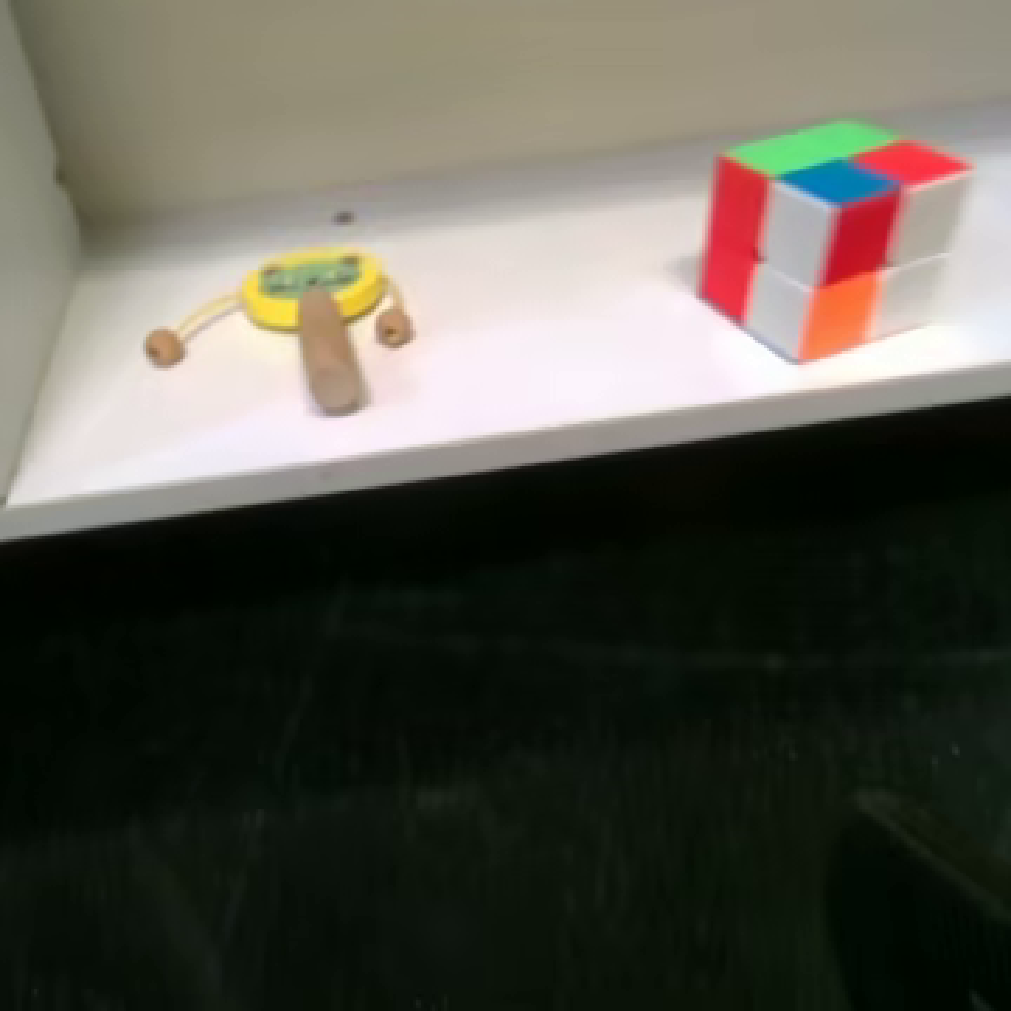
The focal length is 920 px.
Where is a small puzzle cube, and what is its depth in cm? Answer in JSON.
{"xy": [838, 197], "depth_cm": 24.0}
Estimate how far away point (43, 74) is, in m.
0.358
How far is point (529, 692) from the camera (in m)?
0.299
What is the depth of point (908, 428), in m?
0.376
